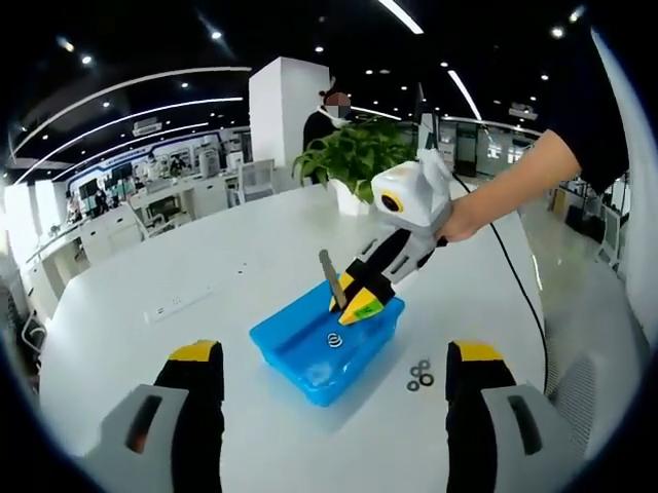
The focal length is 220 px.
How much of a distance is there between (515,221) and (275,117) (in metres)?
3.252

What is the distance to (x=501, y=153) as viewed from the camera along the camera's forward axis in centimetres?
398.2

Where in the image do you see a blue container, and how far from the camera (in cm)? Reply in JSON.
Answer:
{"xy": [309, 359], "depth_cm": 24.9}

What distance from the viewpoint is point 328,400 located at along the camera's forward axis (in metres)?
0.182

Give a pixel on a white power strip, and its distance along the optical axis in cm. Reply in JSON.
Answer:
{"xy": [180, 300], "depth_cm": 34.6}

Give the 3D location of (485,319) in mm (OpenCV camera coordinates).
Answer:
(249, 119, 276)

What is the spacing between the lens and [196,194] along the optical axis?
2.108 m

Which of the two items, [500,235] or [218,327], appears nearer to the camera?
[218,327]

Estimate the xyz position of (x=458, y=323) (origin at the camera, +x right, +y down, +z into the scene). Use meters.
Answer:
(0.194, 0.118, 0.283)

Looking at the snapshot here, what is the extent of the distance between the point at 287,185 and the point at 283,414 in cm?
312.4

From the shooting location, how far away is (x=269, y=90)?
2.638 meters

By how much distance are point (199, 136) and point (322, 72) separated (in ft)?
12.142

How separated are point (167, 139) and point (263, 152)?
11.392 feet

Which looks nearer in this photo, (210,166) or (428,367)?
(428,367)

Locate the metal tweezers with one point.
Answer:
(327, 275)

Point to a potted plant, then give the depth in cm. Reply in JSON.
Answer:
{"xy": [355, 154], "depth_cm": 57.3}

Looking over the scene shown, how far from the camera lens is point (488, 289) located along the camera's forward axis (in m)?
0.344

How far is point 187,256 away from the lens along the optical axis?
20.49 inches

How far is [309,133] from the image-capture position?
4.630ft

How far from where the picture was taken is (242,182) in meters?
2.264

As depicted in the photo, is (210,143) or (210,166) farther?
(210,143)
